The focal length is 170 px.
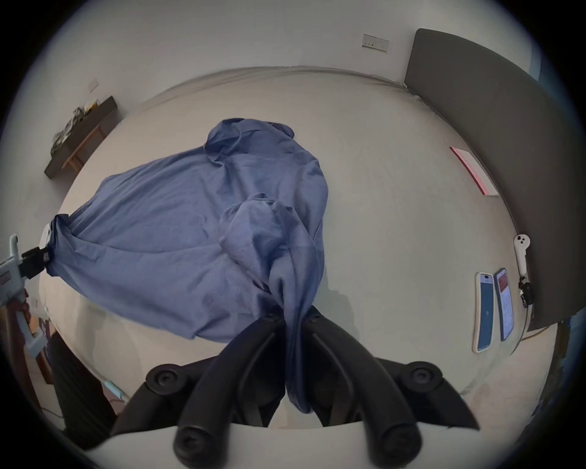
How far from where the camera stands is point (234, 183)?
25.8cm

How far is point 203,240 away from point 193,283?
0.061m

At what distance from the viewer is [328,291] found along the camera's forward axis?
205 mm

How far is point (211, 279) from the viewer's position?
189mm

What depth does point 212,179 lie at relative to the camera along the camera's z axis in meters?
0.262

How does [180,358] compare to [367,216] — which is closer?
[180,358]

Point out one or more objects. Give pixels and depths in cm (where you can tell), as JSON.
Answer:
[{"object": "pink card", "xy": [471, 169]}, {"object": "white controller", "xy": [522, 252]}, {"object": "shirt", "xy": [190, 221], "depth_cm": 23.3}]

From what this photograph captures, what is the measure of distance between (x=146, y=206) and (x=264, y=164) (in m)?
0.234

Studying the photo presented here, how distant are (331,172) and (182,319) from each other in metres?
0.319

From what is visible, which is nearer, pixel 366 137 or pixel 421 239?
pixel 421 239

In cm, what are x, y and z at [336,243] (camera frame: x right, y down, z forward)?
(6.0, 1.2, 23.2)

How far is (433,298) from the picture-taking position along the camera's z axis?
0.193 metres

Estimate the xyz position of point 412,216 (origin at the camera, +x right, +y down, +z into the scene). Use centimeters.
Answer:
(20.6, -3.1, 25.2)

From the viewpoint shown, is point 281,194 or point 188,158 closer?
point 281,194

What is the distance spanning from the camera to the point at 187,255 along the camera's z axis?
0.681 feet

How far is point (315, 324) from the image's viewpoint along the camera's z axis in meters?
0.085

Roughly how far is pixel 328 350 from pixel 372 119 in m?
0.556

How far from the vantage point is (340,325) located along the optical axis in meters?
0.186
